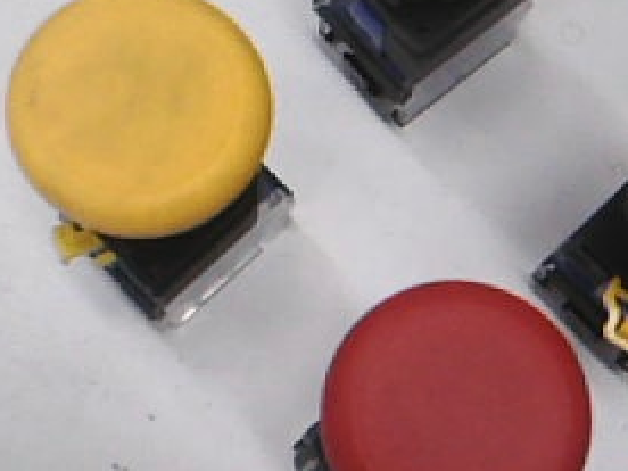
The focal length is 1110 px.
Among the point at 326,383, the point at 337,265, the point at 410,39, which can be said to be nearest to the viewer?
the point at 326,383

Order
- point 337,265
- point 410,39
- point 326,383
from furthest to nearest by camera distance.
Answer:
point 337,265
point 410,39
point 326,383

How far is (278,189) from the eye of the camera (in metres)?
0.215

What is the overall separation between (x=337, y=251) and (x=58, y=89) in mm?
86

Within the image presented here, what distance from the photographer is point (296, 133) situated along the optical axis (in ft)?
0.789

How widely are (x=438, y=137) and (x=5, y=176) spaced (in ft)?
0.298

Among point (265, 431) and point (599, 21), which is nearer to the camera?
point (265, 431)

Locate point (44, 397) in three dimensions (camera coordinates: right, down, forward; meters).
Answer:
(-0.053, 0.032, 0.224)

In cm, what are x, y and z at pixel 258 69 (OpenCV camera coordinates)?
(-0.8, -2.4, 16.6)

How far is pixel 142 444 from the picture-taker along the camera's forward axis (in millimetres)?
222

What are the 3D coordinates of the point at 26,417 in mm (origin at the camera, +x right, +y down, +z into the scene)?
(-57, 36, 223)

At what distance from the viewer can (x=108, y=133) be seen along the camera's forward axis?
16.1 centimetres

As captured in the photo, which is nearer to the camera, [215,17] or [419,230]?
[215,17]

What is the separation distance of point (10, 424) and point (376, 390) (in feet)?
0.323

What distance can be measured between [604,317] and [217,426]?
8.0 centimetres

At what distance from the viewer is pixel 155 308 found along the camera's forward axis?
8.16 inches

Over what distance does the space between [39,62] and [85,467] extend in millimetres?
91

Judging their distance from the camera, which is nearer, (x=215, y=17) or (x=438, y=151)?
(x=215, y=17)

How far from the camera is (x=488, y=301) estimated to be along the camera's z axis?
6.16 inches

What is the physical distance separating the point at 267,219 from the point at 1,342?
5.9 cm

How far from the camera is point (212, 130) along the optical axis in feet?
0.531

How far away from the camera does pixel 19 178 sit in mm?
236

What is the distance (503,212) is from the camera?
23.7 centimetres
